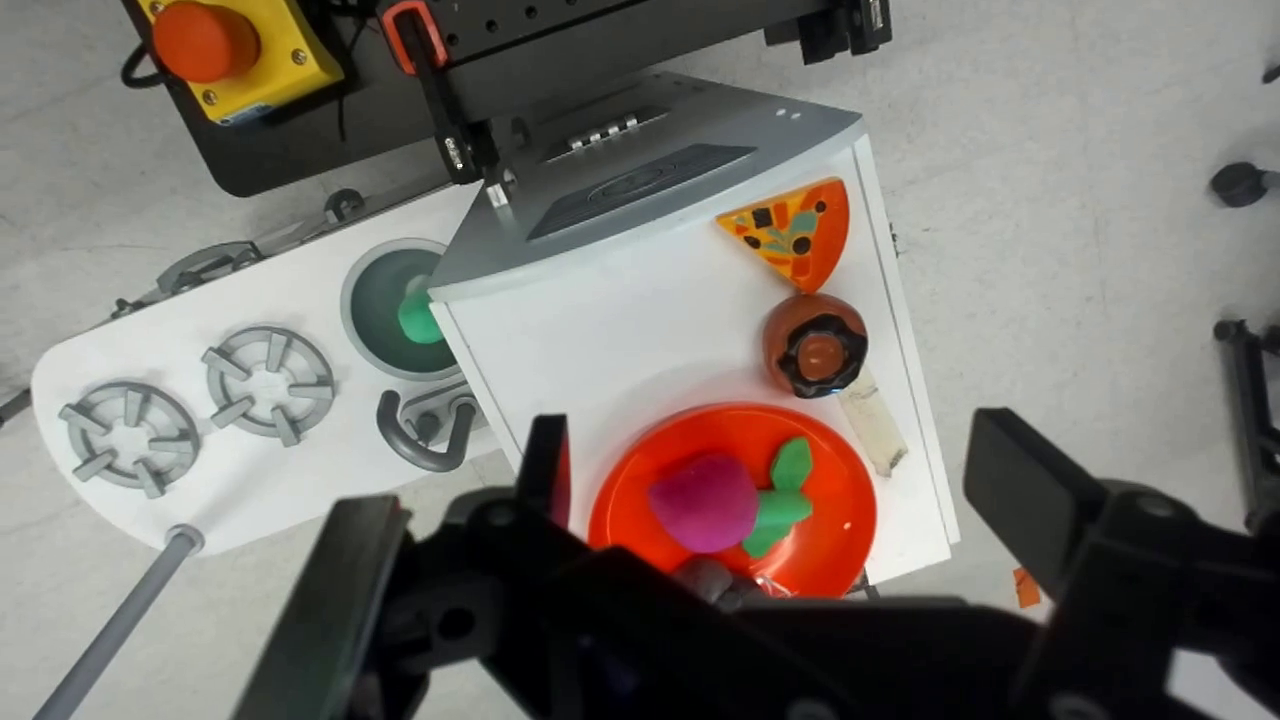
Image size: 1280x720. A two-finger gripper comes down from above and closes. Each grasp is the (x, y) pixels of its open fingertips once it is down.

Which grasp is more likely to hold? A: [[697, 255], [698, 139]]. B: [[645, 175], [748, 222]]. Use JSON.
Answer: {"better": "A", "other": "finger_hits_object"}

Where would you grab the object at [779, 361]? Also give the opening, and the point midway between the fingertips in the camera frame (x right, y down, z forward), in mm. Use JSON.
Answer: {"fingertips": [[634, 193], [655, 247]], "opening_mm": 31, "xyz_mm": [4, -74, 391]}

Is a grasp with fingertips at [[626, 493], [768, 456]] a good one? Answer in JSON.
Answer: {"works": true}

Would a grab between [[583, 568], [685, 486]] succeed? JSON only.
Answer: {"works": false, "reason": "finger_hits_object"}

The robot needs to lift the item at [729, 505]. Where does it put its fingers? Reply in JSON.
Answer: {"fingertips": [[638, 510], [768, 474]]}

